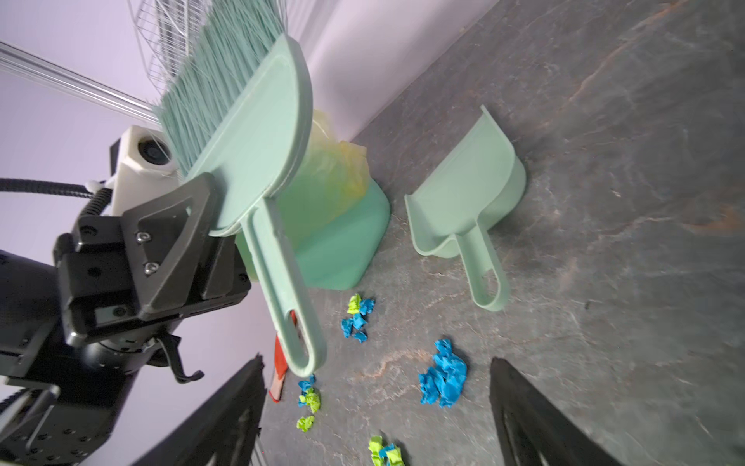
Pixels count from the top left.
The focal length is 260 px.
vertical gripper jog to the mint-green brush @ (236, 105) in wrist frame = 7.8 cm up
range to the pale mint plastic dustpan @ (472, 190) from gripper tips = 23.9 cm
forward reach from the jaw tips to the mint-green brush @ (236, 105) = 8.9 cm
